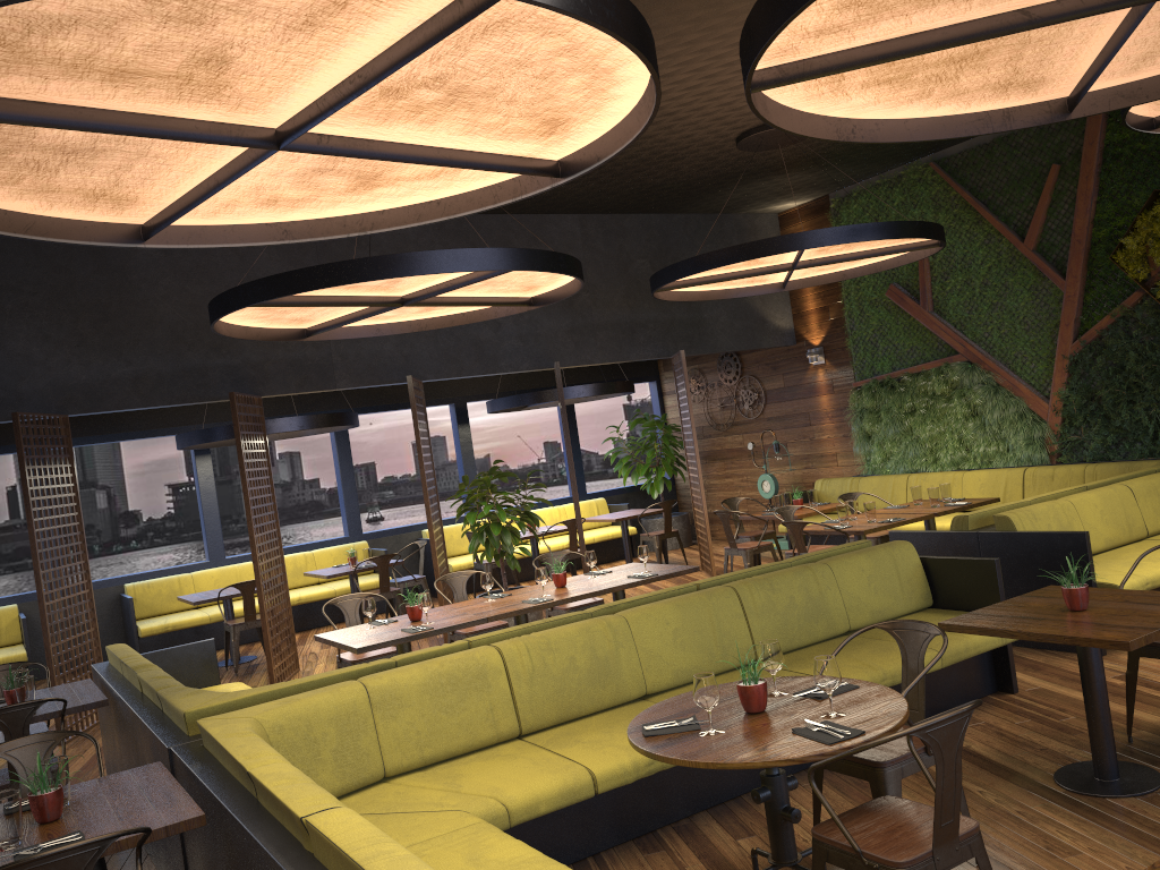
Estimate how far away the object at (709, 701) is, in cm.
351.3
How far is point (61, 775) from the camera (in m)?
3.68
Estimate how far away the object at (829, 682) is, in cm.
351.6
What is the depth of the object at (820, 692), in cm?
381.9
